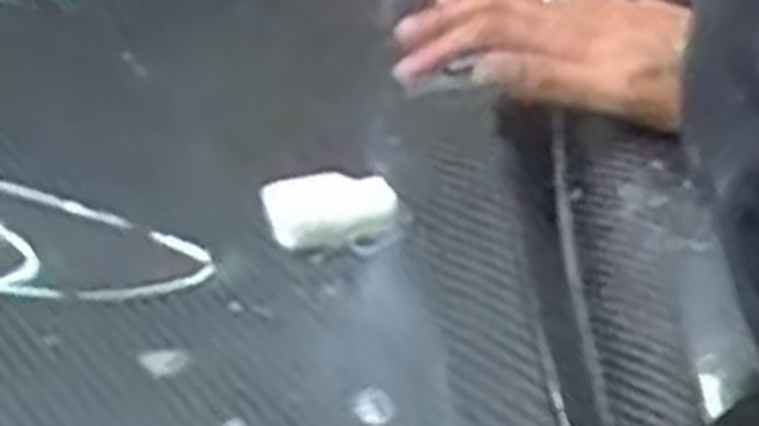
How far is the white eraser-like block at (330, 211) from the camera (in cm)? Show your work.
Endpoints: (266, 219), (399, 198)
Actual span ≈ 5.3 cm
Span in pixels = √((399 - 266)² + (219 - 198)²) = 135 px
Focal length ≈ 1420 px
Depth = focal length × actual span / span in pixels = 1420 × 5.3 / 135 = 55.7 cm
